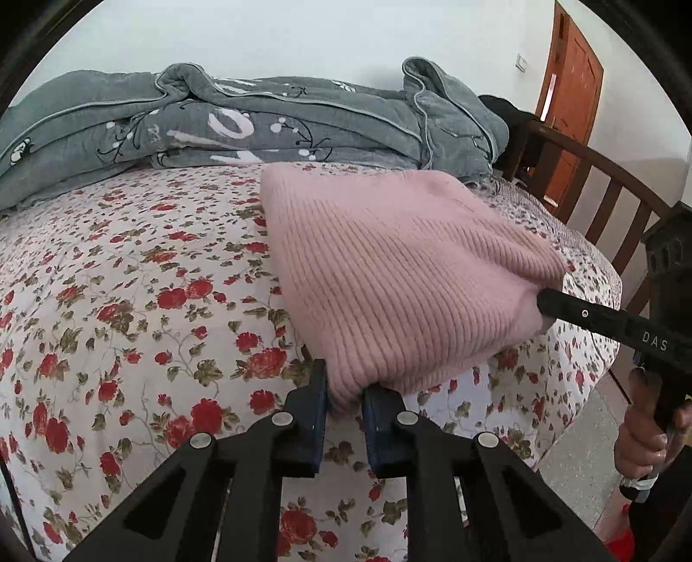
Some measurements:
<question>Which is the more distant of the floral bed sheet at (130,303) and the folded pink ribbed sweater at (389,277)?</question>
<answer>floral bed sheet</answer>
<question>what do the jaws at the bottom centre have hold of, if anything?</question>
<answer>They're pinching the near edge of a pink knitted garment.</answer>
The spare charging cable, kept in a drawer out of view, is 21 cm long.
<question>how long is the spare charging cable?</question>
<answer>The spare charging cable is 21 cm long.</answer>
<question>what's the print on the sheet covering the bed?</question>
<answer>red roses with green leaves</answer>
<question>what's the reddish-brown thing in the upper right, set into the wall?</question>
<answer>a wooden door</answer>
